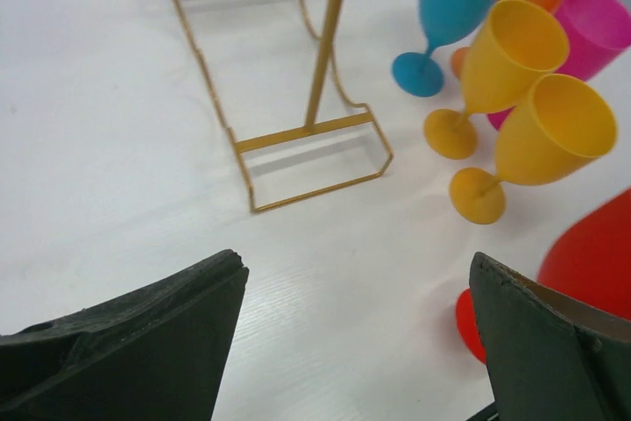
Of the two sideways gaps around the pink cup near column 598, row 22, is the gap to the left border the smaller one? no
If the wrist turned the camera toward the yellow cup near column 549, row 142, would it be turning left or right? right
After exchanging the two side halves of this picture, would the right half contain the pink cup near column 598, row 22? no
